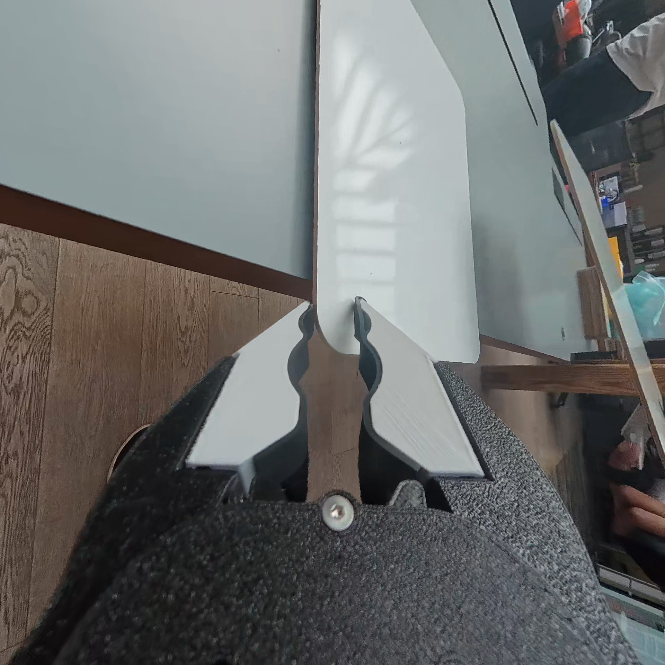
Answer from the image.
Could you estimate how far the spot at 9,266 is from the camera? 57.5 cm
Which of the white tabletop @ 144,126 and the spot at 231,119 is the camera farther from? The spot at 231,119
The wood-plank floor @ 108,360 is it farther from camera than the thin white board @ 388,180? Yes
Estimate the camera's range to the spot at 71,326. 63.1 cm
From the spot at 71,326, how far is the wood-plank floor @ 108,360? 10.2 cm
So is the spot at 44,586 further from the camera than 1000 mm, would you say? No
